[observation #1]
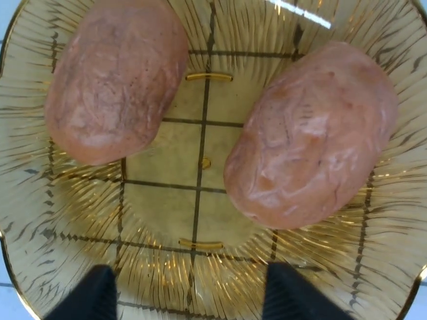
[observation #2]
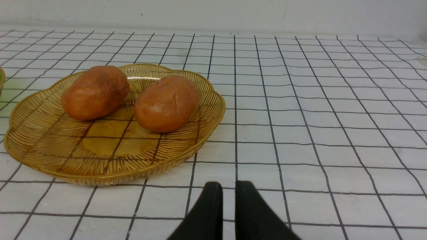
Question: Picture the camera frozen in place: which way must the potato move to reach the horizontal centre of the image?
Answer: right

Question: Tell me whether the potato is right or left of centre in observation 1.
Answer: right

